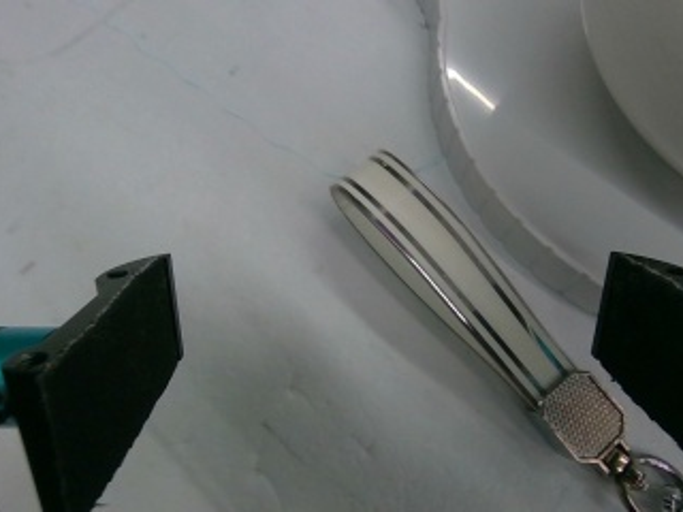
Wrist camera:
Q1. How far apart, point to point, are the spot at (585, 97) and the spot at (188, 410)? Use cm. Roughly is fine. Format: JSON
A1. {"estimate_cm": 14}

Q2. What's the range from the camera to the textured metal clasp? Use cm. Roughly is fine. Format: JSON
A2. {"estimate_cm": 10}

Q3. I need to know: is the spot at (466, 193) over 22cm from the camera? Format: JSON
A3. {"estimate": false}

